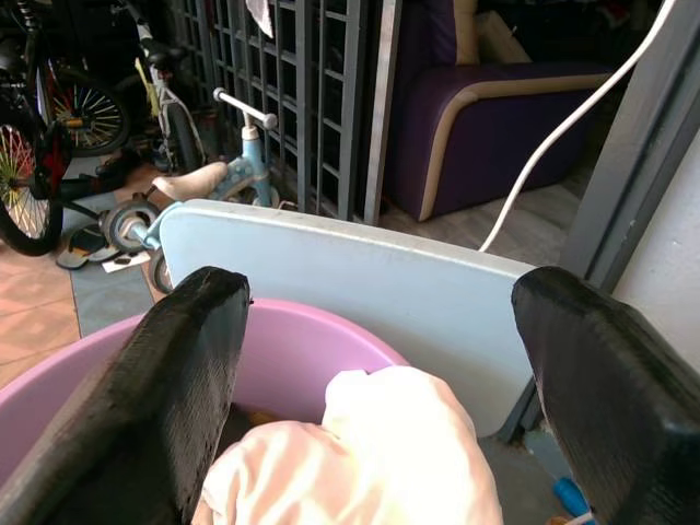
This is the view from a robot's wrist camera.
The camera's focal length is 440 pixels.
whats closer to the camera point x=185, y=361 or point x=535, y=295
A: point x=185, y=361
B: point x=535, y=295
Answer: A
i need the depth for point x=184, y=164
A: 1.4m
B: 0.8m
C: 2.7m
D: 0.4m
Answer: A
Looking at this photo, would you say point x=334, y=166 is nearer to the camera than point x=592, y=347?
A: Yes
B: No
Answer: B
Give me the depth of point x=117, y=219.
A: 1.3m
B: 0.6m
Answer: A
Straight-line distance, point x=334, y=166 to point x=185, y=361?
A: 0.7m
B: 2.2m
C: 3.9m
D: 1.2m
Answer: D
Distance from point x=592, y=347 to point x=144, y=281?
A: 2.4m
B: 4.3m
C: 1.3m
D: 7.9m
Answer: C
How far back from the lens is point x=144, y=281?
A: 1.2m
B: 0.7m
Answer: A
Please compute the straight-line distance between point x=535, y=295 and point x=117, y=219.
A: 0.5m
B: 0.9m
C: 1.4m
Answer: C
